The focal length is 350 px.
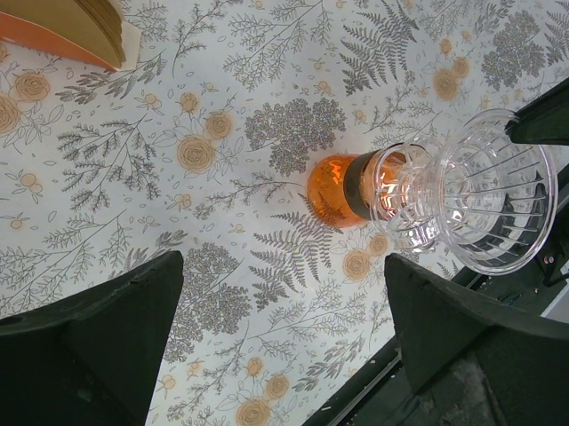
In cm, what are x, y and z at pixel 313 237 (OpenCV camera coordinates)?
(3.3, 2.6, 42.2)

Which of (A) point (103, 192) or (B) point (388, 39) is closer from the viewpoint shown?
(A) point (103, 192)

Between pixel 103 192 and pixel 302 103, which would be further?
pixel 302 103

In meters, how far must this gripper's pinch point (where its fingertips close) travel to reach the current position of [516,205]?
0.19

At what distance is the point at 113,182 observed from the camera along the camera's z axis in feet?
1.14

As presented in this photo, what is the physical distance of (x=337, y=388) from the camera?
43.3 cm

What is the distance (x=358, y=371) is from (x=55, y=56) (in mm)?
490

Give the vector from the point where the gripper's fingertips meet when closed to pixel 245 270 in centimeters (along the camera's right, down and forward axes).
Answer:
(-4.3, 4.2, 24.4)

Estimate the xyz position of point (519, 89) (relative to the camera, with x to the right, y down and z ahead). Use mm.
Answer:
(372, -202, 544)

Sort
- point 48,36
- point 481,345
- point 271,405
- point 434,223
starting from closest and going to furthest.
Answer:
point 481,345
point 434,223
point 48,36
point 271,405

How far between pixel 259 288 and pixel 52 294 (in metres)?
0.21

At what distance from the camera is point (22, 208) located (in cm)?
32.1

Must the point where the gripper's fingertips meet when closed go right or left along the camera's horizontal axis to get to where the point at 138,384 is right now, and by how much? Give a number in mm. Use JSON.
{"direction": "left", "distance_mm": 44}

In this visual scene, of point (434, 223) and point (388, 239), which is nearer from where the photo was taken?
point (434, 223)

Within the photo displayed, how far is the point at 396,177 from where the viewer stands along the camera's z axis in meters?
0.30

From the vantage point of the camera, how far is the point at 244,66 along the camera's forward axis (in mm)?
393

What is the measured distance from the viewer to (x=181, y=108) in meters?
0.37

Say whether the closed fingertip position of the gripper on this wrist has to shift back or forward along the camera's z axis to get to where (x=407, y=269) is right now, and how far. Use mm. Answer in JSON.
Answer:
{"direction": "back", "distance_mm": 28}

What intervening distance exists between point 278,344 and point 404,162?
0.25m

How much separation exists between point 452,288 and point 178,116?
338 millimetres

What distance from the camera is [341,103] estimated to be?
1.429 feet

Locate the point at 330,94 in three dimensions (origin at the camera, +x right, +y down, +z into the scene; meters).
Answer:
(0.055, -0.152, 0.430)

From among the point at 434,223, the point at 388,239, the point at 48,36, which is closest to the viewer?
the point at 434,223

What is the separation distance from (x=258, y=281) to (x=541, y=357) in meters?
0.35

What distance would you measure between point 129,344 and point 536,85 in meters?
0.69

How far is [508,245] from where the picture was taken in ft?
0.77

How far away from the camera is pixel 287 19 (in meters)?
0.41
